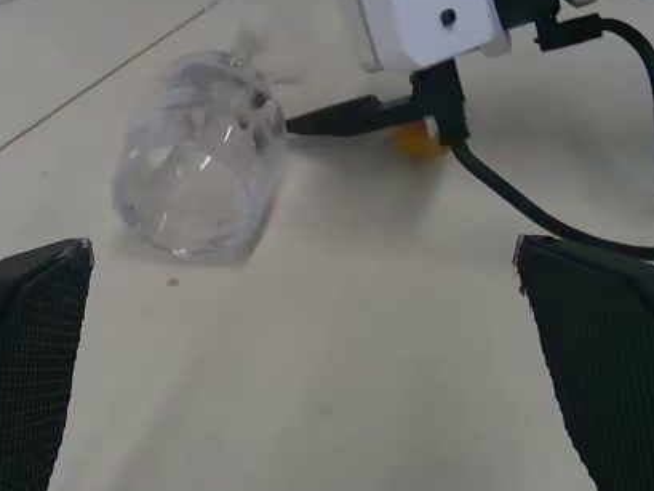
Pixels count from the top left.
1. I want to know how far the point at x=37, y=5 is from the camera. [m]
0.485 meters
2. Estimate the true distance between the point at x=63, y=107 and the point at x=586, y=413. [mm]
346 millimeters
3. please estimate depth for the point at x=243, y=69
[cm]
27.5 centimeters
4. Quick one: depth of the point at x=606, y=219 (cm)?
28.0 centimeters
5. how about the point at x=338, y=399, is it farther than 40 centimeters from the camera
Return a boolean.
False
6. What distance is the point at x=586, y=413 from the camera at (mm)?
90 millimeters
